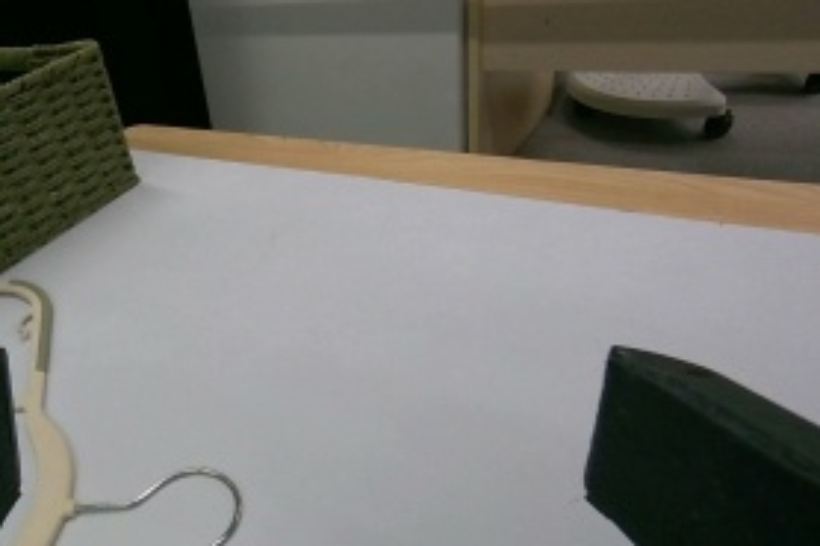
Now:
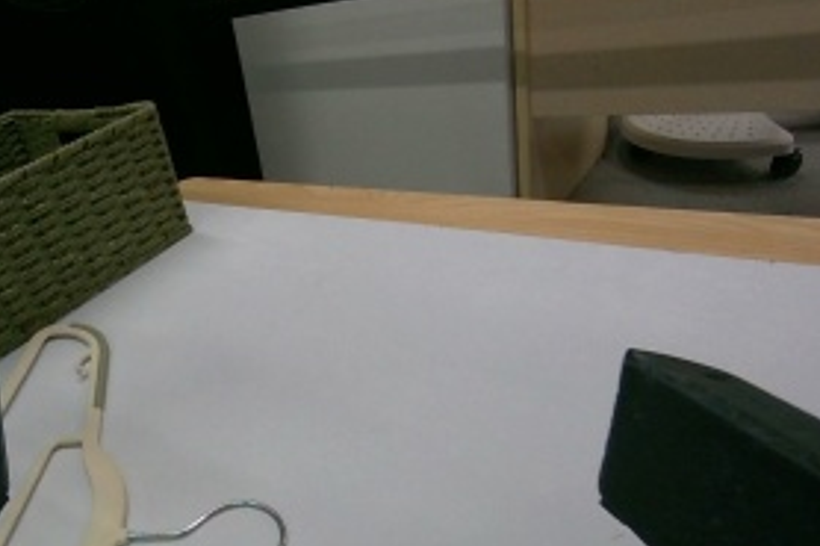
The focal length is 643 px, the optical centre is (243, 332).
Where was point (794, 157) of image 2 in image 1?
[726, 119]
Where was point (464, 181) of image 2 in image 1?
[414, 135]
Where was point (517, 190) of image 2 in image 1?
[466, 145]
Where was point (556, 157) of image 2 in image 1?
[504, 113]
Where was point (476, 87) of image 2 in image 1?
[428, 37]
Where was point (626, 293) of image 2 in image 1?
[582, 253]
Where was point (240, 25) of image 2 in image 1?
out of view
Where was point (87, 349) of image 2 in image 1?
[28, 308]
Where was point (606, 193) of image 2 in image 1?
[550, 150]
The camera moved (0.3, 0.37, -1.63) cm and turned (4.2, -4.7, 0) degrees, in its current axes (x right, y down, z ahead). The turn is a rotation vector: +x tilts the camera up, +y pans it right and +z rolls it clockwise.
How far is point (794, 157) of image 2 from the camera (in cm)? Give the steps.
In image 1: (726, 119)
Lens distortion: small
With the camera's turn undone = (726, 119) rotated by (-4.2, 4.7, 0) degrees = (802, 158)
Disparity in x = 802 - 794 = 8 px, too small to triangulate
Depth by eye ≈ 150.4 cm
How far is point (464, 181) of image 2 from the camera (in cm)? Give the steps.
In image 1: (414, 135)
Lens distortion: small
With the camera's turn undone = (414, 135) rotated by (-4.2, 4.7, 0) degrees = (468, 181)
Disparity in x = 468 - 464 = 4 px, too small to triangulate
Depth by eye ≈ 156.8 cm
